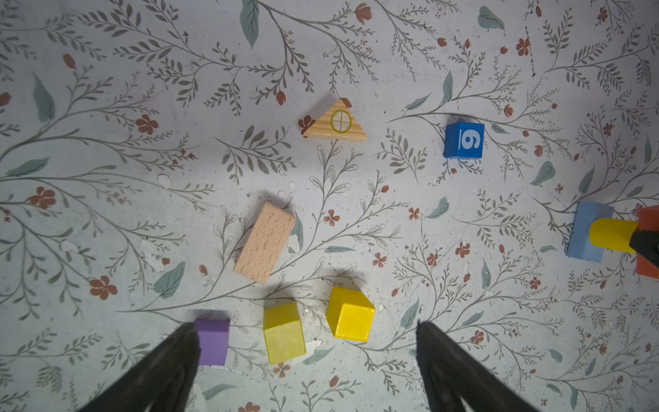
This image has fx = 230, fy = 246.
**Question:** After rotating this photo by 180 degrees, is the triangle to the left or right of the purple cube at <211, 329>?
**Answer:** Left

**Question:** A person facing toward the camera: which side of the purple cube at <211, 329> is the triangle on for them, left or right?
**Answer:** Left

